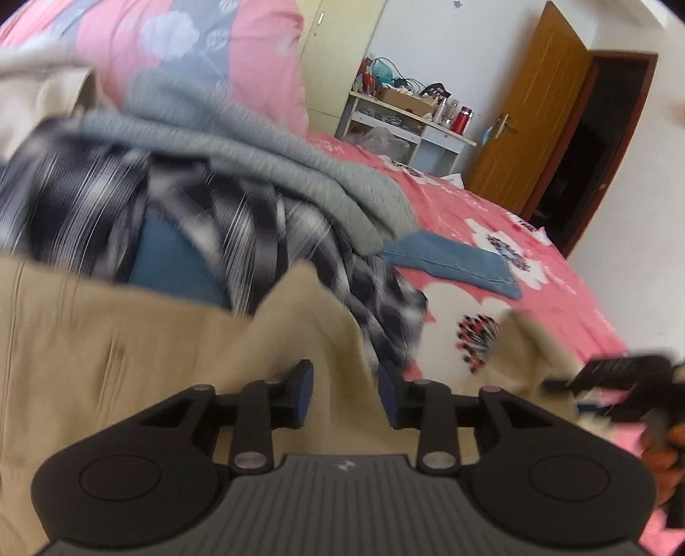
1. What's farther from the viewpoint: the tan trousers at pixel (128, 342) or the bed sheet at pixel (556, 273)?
the bed sheet
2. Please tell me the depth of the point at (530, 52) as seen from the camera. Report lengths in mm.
1428mm
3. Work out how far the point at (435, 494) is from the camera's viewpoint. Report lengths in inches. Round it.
2in
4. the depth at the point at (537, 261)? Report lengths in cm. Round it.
77cm
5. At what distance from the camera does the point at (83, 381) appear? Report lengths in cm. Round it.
13cm
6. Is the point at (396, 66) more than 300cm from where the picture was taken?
no
